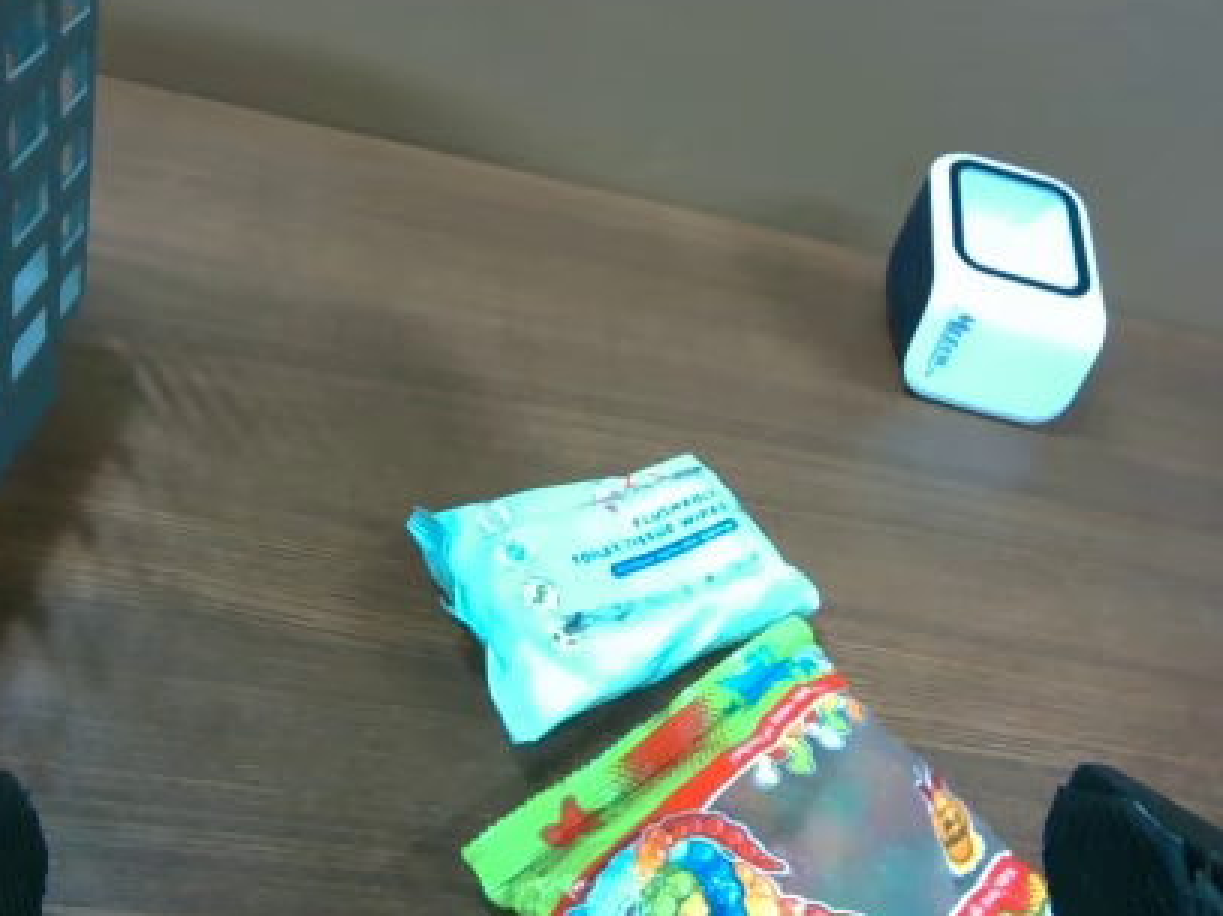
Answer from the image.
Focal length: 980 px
58 mm of clearance, enough for the white cube scanner? Return a boolean. -> False
camera to the white cube scanner distance pls -> 461 mm.
